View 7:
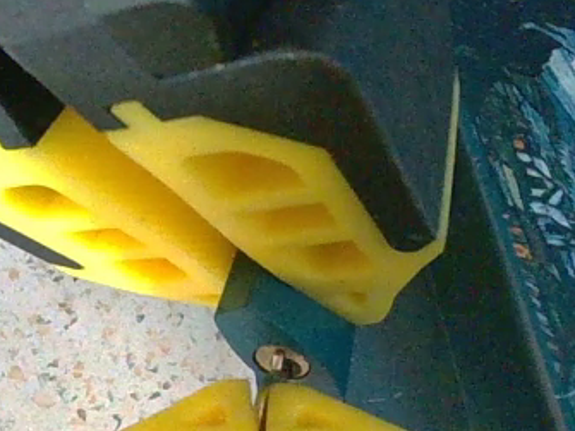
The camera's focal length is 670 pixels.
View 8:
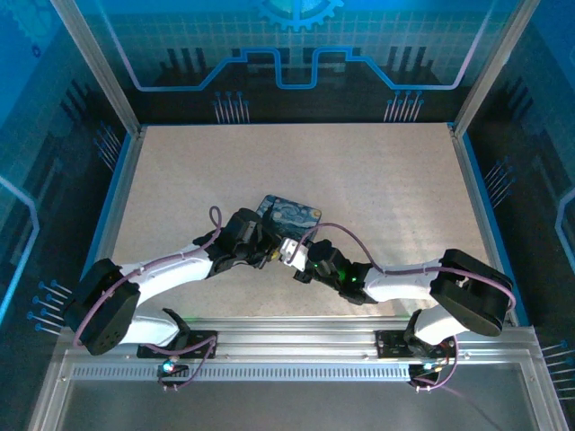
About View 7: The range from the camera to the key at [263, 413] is 0.08 m.
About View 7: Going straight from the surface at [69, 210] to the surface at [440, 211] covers 0.04 m.
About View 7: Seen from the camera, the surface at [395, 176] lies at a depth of 0.06 m.
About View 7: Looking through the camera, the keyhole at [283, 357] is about 0.10 m away.
